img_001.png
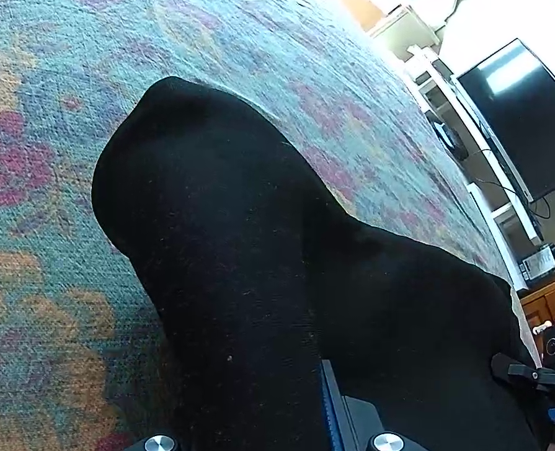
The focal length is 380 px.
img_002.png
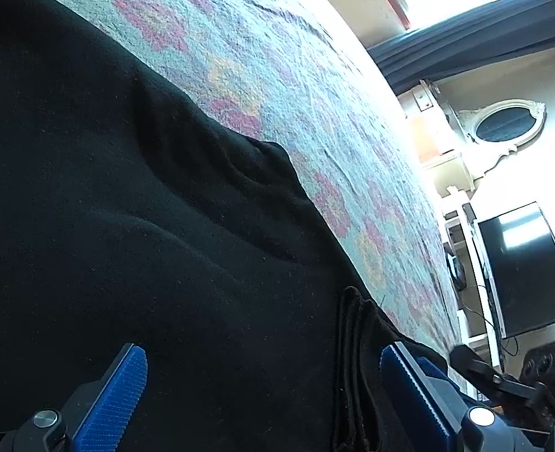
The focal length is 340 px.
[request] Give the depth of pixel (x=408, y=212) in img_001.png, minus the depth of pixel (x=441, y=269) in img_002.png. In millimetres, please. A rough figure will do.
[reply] -417
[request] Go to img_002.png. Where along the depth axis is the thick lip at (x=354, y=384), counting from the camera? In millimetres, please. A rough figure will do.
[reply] 206
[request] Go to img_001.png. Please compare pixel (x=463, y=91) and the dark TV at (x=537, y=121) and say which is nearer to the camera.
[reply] dark TV at (x=537, y=121)
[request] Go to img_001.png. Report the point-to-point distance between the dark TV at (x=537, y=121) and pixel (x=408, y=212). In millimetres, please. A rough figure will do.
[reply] 1510
